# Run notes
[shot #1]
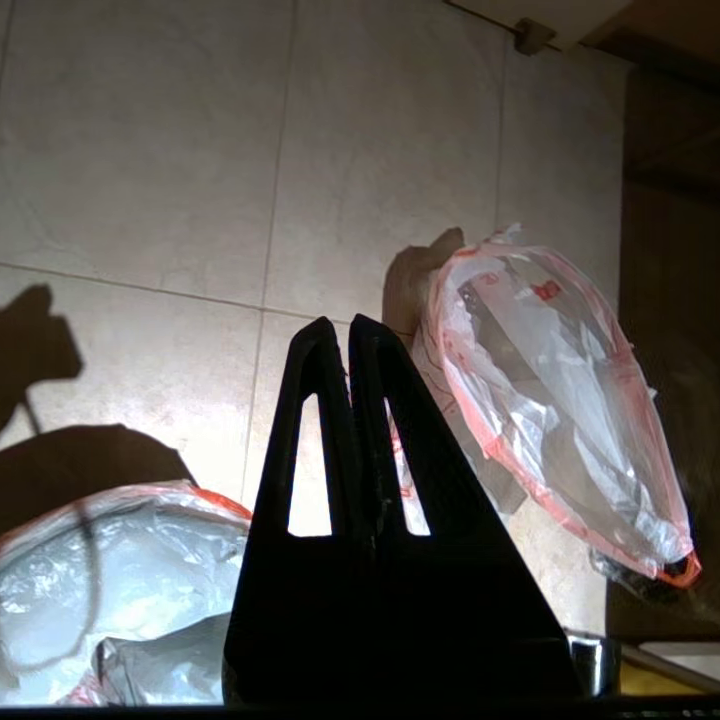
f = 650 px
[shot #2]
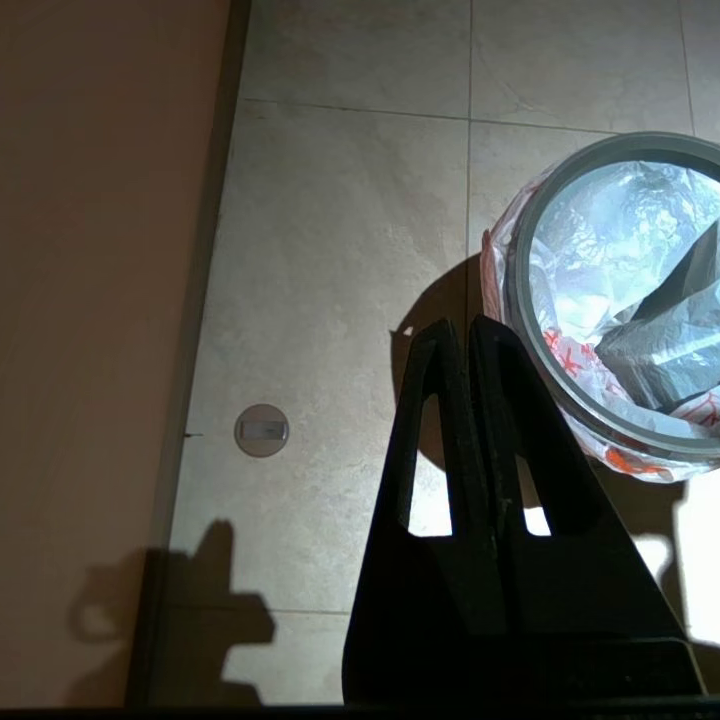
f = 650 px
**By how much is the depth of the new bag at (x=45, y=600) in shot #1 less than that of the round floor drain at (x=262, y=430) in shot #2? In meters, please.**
0.300

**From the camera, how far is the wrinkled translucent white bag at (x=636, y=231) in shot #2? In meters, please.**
0.540

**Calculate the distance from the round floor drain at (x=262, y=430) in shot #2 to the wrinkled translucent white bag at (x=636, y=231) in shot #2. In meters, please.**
0.423

